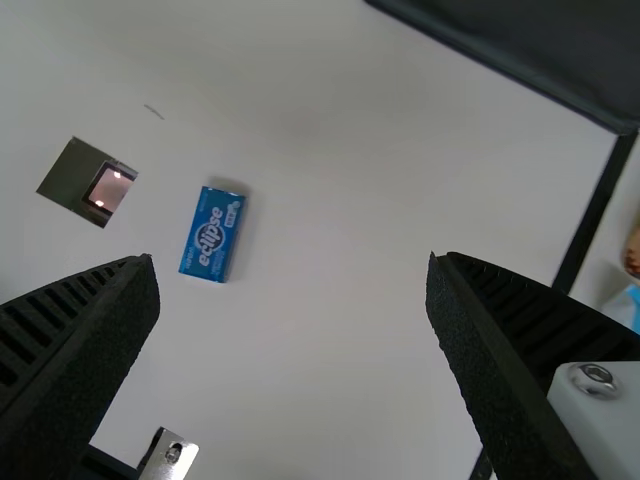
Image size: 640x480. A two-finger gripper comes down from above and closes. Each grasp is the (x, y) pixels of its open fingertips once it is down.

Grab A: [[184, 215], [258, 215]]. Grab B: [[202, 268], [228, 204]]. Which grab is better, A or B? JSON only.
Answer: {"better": "A", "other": "too_narrow"}

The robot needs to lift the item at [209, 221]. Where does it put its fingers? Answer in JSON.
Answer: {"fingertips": [[182, 228], [249, 244]]}

